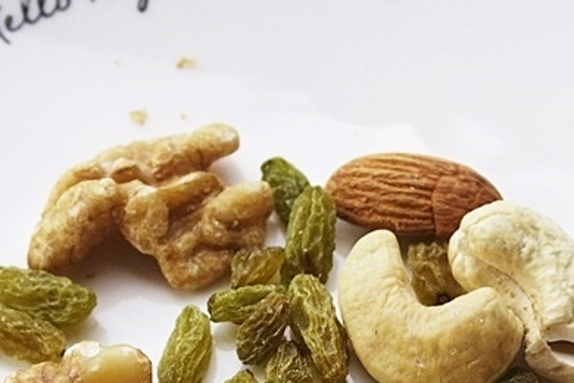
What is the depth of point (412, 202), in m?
0.26
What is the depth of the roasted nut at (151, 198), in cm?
26.1
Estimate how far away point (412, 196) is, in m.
0.26
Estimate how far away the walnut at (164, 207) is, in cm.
26.1
